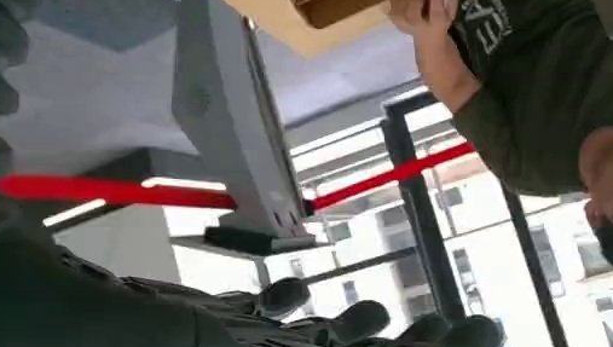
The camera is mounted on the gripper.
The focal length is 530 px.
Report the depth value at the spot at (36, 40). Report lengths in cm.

204.3 centimeters.

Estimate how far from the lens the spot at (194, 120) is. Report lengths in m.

1.646 meters.

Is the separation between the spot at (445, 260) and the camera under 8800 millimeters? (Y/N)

Y.

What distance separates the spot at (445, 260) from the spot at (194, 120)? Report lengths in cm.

259.8 centimeters.

